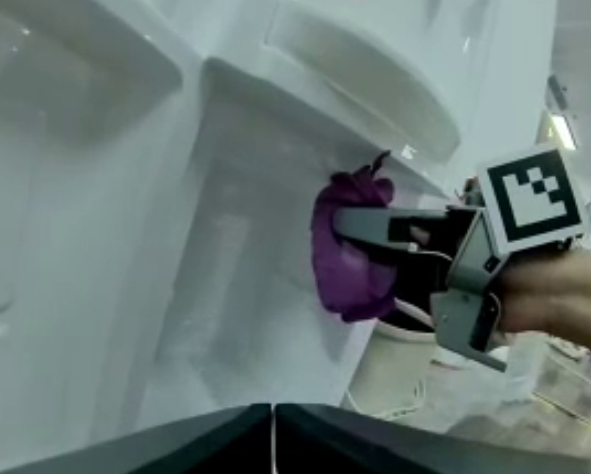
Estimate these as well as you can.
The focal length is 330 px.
### How far off is the surface at (x=468, y=104) from whoever took this picture?
35.4 centimetres.

### distance from camera to the surface at (x=439, y=73)?
32.6 centimetres.

### The surface at (x=206, y=327) from the surface at (x=272, y=47), distance?
37.5 centimetres.

### What's the 3D distance the surface at (x=389, y=34) to the surface at (x=468, y=104)?
14.0 centimetres.

